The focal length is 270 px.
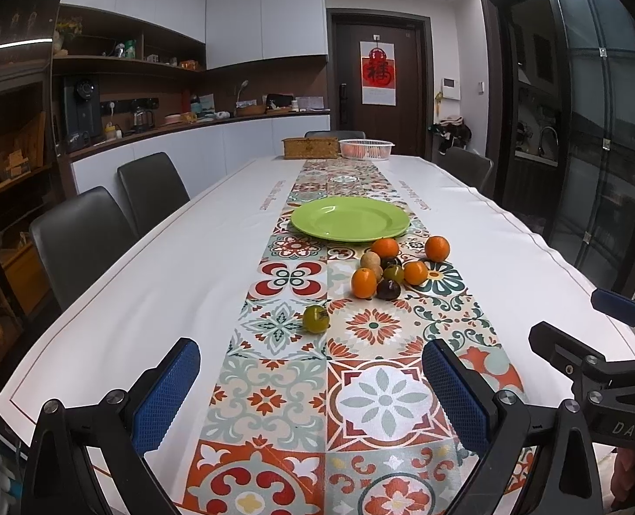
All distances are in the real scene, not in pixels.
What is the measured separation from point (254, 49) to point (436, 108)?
5.607 ft

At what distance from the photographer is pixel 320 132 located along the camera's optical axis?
1.49 metres

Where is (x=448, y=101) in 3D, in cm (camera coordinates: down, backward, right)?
(-149.7, -203.9, 125.2)

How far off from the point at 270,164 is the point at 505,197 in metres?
1.88

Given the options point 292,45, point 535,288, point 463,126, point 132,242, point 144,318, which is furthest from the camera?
point 463,126

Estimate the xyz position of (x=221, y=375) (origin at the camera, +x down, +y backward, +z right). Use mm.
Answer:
(110, -223, -89)

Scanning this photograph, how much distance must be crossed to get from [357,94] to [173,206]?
6.682 feet

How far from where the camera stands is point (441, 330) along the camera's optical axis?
0.26 m

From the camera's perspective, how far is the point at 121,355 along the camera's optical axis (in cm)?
23.0

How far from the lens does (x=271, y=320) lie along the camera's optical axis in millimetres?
290

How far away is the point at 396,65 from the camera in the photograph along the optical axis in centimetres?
207.2

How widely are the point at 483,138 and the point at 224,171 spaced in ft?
7.13

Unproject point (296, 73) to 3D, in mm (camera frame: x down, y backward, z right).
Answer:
(-1650, -2003, -174)

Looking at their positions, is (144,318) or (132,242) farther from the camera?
(132,242)

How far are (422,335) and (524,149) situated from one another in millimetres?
2708

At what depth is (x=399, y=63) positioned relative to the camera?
6.745ft

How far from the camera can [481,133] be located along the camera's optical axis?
177.2 cm

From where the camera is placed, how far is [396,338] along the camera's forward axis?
0.26m

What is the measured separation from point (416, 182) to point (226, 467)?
862 millimetres

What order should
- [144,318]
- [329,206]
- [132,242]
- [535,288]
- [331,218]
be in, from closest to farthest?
[144,318], [535,288], [331,218], [329,206], [132,242]

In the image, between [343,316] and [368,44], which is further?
[368,44]

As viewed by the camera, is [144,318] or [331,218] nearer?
[144,318]

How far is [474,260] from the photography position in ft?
1.28
